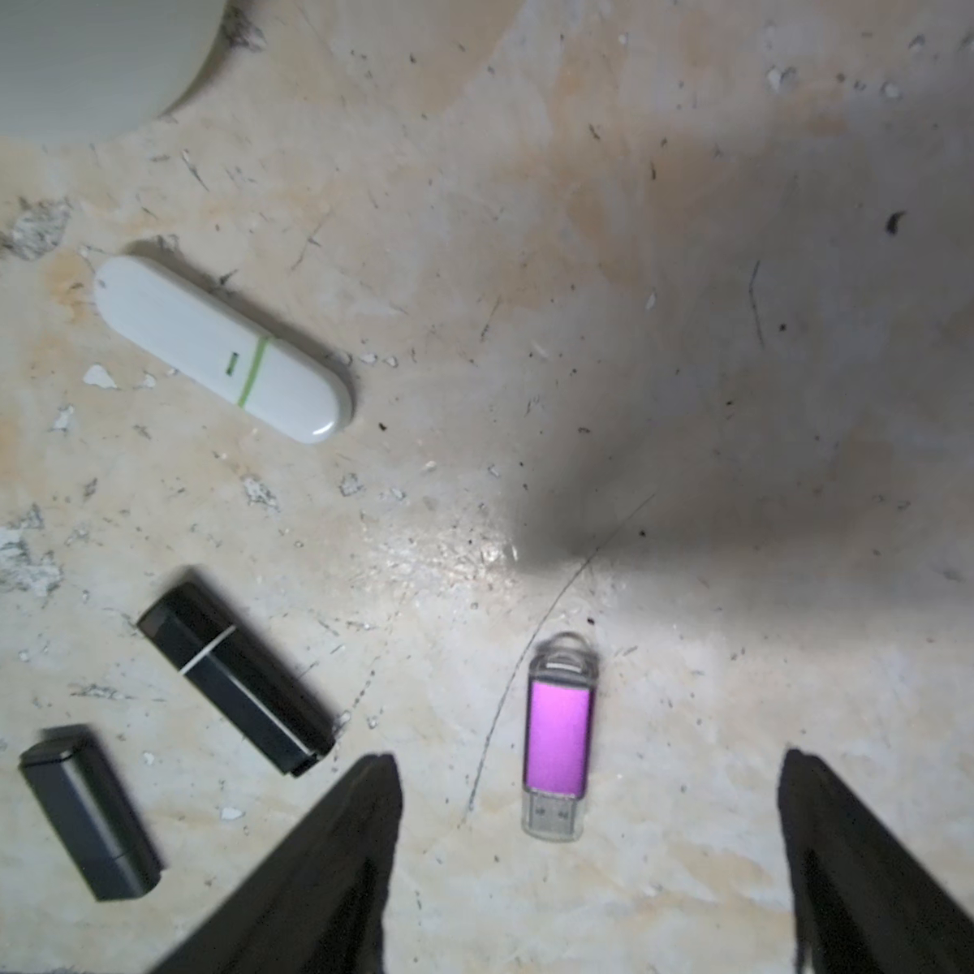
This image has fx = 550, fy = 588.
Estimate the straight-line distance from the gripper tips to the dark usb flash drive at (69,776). Around 16 cm.
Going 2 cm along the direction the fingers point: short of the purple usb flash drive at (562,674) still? Yes.
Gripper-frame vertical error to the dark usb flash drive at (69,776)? 5 cm down.
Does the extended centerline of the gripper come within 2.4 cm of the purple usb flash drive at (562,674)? Yes.
